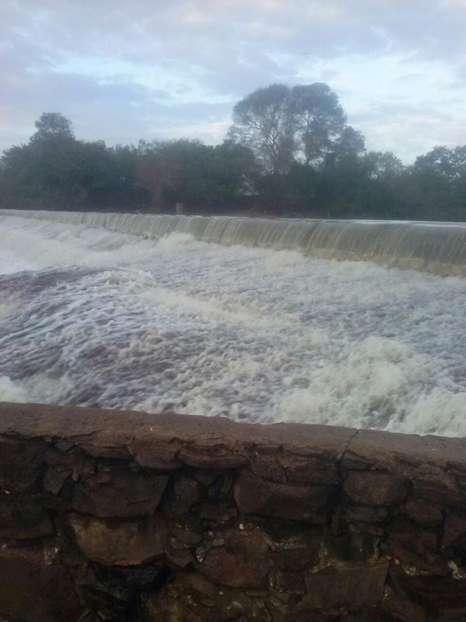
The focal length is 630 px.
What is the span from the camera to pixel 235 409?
3.52 m

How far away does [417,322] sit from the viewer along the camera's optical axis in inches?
203

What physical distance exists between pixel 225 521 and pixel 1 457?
32.8 inches

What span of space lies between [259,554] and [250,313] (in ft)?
12.4

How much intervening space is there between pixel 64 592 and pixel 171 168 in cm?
2905

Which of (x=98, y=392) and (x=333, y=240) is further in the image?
(x=333, y=240)

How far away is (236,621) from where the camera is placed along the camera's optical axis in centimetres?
212

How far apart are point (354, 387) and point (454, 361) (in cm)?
82

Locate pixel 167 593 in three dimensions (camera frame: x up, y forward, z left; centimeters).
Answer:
(-99, 221, 23)

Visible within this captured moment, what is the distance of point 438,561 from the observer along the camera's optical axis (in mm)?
1910

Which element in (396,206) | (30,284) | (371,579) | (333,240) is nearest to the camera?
(371,579)

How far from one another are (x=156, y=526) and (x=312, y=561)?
55 cm

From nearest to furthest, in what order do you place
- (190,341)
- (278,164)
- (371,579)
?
(371,579)
(190,341)
(278,164)

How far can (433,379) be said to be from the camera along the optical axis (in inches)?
150

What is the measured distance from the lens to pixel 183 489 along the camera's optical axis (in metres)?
2.13

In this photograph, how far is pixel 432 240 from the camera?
7773 mm

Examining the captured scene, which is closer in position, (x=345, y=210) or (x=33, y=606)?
(x=33, y=606)

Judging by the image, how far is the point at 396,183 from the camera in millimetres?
26000

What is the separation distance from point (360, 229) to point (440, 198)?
55.5 feet

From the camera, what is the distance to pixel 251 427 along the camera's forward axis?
89.2 inches

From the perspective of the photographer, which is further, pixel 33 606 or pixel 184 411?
pixel 184 411

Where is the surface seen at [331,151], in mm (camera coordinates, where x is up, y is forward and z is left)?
(7550, 30000, -4690)

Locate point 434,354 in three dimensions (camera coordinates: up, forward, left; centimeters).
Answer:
(-29, 429, -137)
